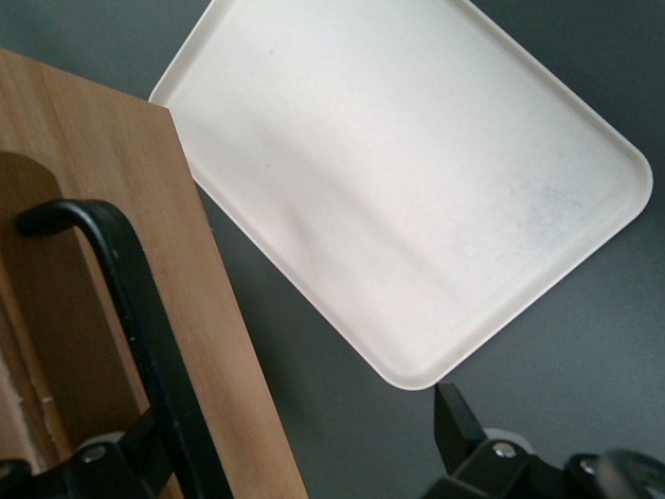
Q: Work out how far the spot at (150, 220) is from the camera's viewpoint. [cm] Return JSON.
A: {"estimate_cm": 18.9}
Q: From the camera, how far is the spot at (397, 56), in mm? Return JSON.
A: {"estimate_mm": 338}
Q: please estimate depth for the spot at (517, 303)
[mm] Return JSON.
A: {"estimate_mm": 335}
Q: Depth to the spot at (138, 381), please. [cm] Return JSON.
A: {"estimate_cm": 15.3}
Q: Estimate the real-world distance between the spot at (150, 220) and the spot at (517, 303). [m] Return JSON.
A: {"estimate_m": 0.284}
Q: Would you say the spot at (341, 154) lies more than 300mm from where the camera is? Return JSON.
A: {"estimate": true}
